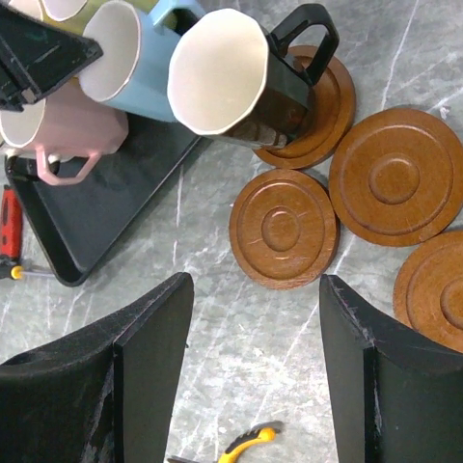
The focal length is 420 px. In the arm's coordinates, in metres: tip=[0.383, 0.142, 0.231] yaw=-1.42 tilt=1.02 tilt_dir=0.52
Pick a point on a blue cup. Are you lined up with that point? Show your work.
Blue cup: pixel (123, 81)
Where the gripper would land if it went straight down: (400, 264)
Error right in the picture ≈ -0.193 m
Error up in the picture ≈ 0.148 m
Picture right, in the arm's axes = (cos(yaw), sin(yaw)) = (cos(-1.42), sin(-1.42)) = (0.150, -0.989)
Picture up, in the arm's axes = (-sin(yaw), cos(yaw)) = (0.989, 0.150)
Move = error right * picture right + error up * picture up = -0.193 * (0.150, -0.989) + 0.148 * (0.989, 0.150) = (0.117, 0.213) m
Goal = tip + move = (0.383, 0.142) + (0.117, 0.213) = (0.500, 0.355) m
Length of the move = sqrt(0.117^2 + 0.213^2) = 0.243 m
Lined up (within 0.02 m)? 0.243 >= 0.02, so no
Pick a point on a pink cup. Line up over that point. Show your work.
Pink cup: pixel (64, 125)
Where the gripper would land if it went straight down: (400, 264)
Error right in the picture ≈ -0.300 m
Error up in the picture ≈ 0.132 m
Picture right, in the arm's axes = (cos(yaw), sin(yaw)) = (cos(-1.42), sin(-1.42)) = (0.150, -0.989)
Picture up, in the arm's axes = (-sin(yaw), cos(yaw)) = (0.989, 0.150)
Move = error right * picture right + error up * picture up = -0.300 * (0.150, -0.989) + 0.132 * (0.989, 0.150) = (0.086, 0.316) m
Goal = tip + move = (0.383, 0.142) + (0.086, 0.316) = (0.469, 0.458) m
Length of the move = sqrt(0.086^2 + 0.316^2) = 0.327 m
Already lined up (within 0.02 m)? 0.327 >= 0.02, so no
